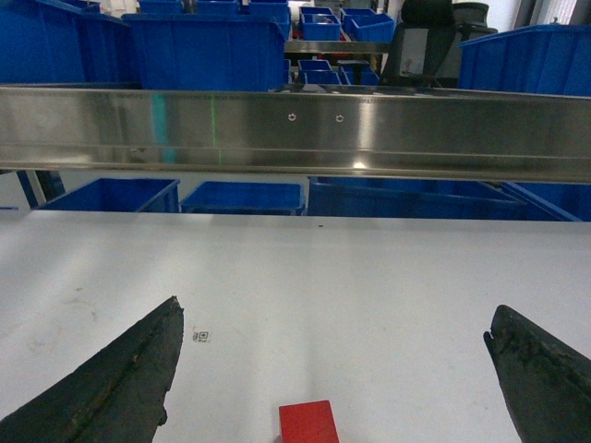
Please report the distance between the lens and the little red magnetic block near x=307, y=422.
Close to 23.9 centimeters.
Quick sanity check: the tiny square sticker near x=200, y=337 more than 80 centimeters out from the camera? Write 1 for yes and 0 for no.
0
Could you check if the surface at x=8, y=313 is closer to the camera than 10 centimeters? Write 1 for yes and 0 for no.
0
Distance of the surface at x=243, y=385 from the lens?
30.1 centimeters, roughly.
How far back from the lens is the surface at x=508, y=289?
Maybe 41.9 centimeters.
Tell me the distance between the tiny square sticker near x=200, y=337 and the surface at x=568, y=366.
Just about 31.3 centimeters.
